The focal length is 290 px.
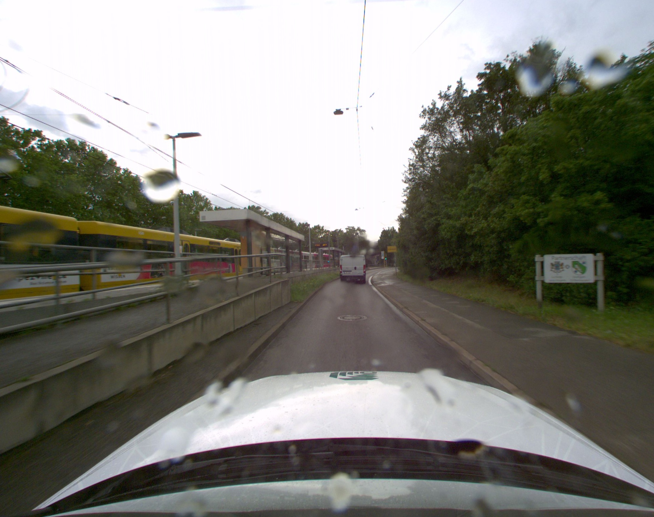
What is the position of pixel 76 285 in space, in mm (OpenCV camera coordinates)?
(-9041, 975, 11296)

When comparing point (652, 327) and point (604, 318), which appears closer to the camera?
point (652, 327)

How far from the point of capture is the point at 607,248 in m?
6.60

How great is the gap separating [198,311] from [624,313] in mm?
8460

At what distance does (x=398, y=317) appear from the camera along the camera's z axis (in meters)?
7.98

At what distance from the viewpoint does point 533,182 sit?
27.2 feet

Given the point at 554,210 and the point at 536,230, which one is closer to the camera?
the point at 554,210

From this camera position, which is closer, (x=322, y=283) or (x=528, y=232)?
(x=528, y=232)

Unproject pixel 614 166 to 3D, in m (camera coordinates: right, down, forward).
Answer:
(7.06, -2.23, 6.59)

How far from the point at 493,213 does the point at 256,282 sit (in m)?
8.12

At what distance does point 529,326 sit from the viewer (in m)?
5.47

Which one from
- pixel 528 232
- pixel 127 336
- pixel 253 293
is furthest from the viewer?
pixel 528 232

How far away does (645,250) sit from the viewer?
599cm

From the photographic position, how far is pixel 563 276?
20.7 feet

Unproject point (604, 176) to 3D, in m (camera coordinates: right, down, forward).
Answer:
(8.28, -2.40, 8.01)

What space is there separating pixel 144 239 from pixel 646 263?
1812cm

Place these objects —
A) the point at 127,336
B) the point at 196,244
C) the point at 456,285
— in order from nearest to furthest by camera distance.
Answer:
the point at 127,336, the point at 456,285, the point at 196,244

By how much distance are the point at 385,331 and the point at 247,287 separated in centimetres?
399

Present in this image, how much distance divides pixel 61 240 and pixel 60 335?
9.22 m

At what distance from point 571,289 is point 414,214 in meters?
12.2

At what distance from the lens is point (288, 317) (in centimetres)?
779

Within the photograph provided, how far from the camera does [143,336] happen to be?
12.2ft

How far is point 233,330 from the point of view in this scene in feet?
20.2
